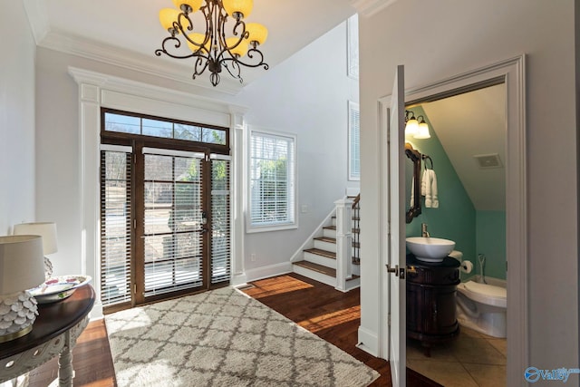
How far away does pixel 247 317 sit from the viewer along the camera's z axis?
9.77 ft

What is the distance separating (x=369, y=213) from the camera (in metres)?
2.36

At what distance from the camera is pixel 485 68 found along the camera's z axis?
1.59 metres

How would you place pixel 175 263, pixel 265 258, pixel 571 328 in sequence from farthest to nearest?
1. pixel 265 258
2. pixel 175 263
3. pixel 571 328

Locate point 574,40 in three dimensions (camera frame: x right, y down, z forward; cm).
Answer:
(136, -74, 131)

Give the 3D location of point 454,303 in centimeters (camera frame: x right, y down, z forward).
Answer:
(141, 94, 235)

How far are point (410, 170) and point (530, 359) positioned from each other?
1.95 m

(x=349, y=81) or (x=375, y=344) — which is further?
(x=349, y=81)

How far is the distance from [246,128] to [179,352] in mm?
2994

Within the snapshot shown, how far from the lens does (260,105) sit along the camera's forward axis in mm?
4309

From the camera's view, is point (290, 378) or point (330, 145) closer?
point (290, 378)

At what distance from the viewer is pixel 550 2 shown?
4.54 ft

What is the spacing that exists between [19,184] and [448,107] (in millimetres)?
4013

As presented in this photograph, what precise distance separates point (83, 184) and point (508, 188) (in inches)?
145

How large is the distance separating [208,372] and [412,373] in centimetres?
156

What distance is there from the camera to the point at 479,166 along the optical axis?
10.9 feet

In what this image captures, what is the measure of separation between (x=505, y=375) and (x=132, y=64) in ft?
15.3

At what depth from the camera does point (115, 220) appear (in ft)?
10.3

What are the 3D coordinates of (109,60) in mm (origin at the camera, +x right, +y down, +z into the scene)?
(-2026, -1493, 3066)

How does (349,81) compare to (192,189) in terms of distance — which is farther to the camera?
(349,81)

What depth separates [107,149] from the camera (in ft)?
10.0

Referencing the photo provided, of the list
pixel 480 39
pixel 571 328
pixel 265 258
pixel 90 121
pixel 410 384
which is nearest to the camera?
pixel 571 328

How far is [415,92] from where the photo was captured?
1.96 metres
